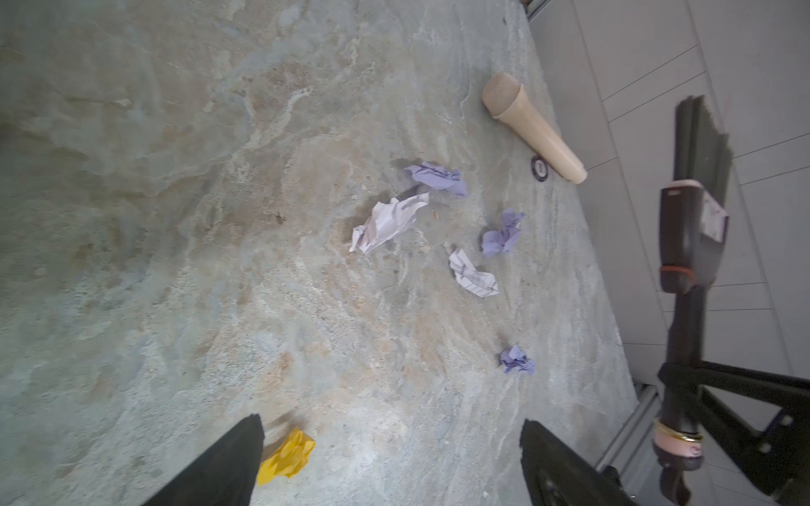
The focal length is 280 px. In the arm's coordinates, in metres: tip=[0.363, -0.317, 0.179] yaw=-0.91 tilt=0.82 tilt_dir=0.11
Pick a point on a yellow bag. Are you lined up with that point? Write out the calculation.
Yellow bag: pixel (288, 459)
Going straight down, the gripper lands at: (289, 374)
Error right in the picture ≈ 0.001 m
Error up in the picture ≈ -0.056 m
Picture right, in the arm's axes = (cos(yaw), sin(yaw)) = (cos(-0.91), sin(-0.91)) = (0.614, -0.790)
Picture up, in the arm's axes = (-sin(yaw), cos(yaw)) = (0.790, 0.614)
Move = error right × picture right + error up × picture up = 0.001 × (0.614, -0.790) + (-0.056) × (0.790, 0.614) = (-0.044, -0.035) m
New position = tip + move = (0.363, -0.317) + (-0.044, -0.035) = (0.319, -0.352) m
Length of the move = √((-0.044)² + (-0.035)²) = 0.056 m
Lined up (within 0.02 m)? 0.056 ≥ 0.02, so no
